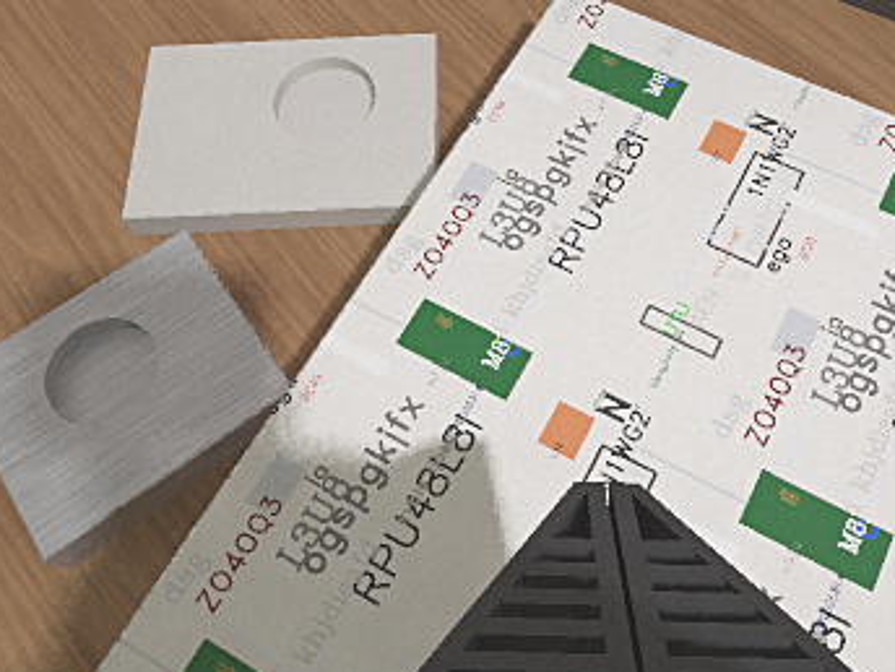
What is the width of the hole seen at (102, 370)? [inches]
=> 1.0 in
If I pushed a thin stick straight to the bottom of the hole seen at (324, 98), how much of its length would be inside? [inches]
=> 0.2 in
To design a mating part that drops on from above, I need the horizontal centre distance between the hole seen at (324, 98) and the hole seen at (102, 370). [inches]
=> 3.6 in
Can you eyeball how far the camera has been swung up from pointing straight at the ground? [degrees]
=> 23 deg
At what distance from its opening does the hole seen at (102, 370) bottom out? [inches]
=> 0.2 in
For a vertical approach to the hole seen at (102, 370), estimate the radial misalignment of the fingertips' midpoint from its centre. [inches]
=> 4.8 in
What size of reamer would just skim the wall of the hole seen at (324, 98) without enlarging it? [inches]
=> 1.1 in
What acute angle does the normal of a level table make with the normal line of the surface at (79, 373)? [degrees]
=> 0 deg
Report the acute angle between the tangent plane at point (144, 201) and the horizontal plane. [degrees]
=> 1 deg
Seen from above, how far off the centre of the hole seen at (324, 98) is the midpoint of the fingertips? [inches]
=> 5.7 in
